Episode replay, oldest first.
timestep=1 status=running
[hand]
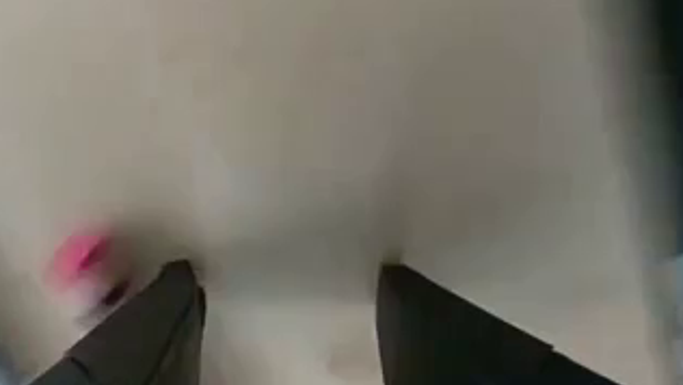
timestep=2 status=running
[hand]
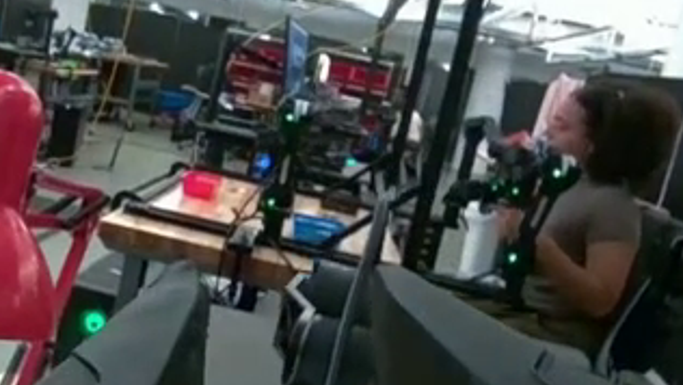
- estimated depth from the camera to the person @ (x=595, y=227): 2050 millimeters
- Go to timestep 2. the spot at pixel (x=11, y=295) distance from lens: 320 millimeters
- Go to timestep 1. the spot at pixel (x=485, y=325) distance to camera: 85 millimeters
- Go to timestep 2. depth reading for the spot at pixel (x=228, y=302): 1705 millimeters
